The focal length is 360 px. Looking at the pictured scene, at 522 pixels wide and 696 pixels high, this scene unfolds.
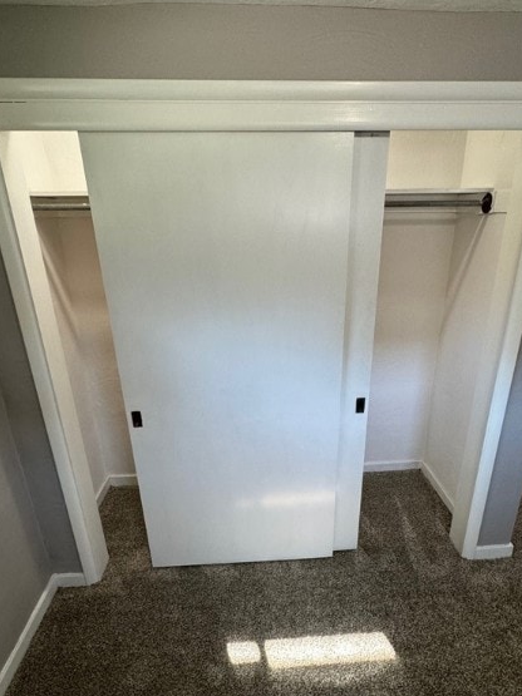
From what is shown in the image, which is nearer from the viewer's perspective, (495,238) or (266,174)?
(266,174)

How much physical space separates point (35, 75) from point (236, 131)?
605mm

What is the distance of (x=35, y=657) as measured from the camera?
1.42 meters

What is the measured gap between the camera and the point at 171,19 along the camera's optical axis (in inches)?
42.5

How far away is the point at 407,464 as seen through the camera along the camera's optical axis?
7.83 feet

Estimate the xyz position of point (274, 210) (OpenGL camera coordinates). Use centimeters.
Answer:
(5, 48, -126)

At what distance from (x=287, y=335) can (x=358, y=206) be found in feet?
1.76

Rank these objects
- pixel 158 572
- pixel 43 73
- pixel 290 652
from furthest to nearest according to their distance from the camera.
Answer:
1. pixel 158 572
2. pixel 290 652
3. pixel 43 73

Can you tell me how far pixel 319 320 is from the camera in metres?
1.39

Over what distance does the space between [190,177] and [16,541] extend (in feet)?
5.04

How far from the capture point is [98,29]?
3.56 feet

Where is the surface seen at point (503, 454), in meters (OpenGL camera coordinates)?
(1.09, -0.48, -1.57)

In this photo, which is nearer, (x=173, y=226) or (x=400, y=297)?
(x=173, y=226)

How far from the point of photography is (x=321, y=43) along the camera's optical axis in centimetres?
110

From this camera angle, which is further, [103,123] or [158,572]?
[158,572]

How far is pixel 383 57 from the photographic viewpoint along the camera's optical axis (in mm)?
1110

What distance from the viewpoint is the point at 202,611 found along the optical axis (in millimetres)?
1565

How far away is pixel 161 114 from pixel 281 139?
38 centimetres

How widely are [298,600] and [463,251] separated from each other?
6.16 feet

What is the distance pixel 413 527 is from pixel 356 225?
5.36ft

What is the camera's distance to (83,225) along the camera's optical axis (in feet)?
6.08

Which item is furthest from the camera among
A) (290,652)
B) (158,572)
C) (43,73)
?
(158,572)

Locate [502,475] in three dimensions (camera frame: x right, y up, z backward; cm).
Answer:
(111, -58, -160)
